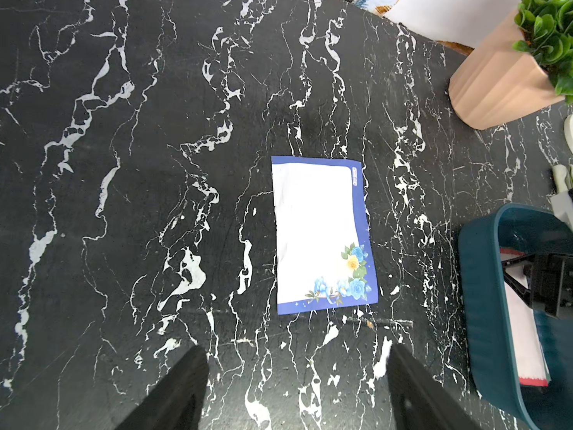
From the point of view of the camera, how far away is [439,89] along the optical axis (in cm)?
41.7

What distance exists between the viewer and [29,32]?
264 mm

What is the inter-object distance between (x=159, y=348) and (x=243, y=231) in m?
0.124

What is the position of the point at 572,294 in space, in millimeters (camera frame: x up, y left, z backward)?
(-83, -319, -273)

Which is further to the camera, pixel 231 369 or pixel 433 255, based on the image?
pixel 433 255

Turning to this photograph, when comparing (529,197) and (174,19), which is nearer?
(174,19)

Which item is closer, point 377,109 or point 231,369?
point 231,369

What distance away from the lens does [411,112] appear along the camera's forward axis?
1.269 feet

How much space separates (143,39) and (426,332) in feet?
1.506

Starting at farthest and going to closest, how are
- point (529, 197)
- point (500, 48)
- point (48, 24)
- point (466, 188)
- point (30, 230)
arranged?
point (529, 197), point (466, 188), point (500, 48), point (48, 24), point (30, 230)

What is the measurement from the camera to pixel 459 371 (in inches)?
12.42

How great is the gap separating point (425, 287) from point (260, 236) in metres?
0.223

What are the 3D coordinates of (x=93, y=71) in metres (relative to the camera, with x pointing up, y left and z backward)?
(0.137, 0.195, -0.272)

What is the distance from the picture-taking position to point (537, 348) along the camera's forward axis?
1.120 ft

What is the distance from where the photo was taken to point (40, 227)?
23.4 centimetres

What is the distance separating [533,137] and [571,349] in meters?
0.347

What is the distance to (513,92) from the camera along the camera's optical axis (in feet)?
1.083

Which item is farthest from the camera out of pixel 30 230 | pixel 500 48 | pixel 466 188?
pixel 466 188

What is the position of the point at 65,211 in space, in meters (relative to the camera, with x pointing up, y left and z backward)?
(0.003, 0.196, -0.241)

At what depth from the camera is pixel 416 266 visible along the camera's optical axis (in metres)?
0.329

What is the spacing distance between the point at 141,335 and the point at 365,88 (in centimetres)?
38.9

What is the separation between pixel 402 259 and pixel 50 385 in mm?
359

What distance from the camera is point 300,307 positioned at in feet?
0.905
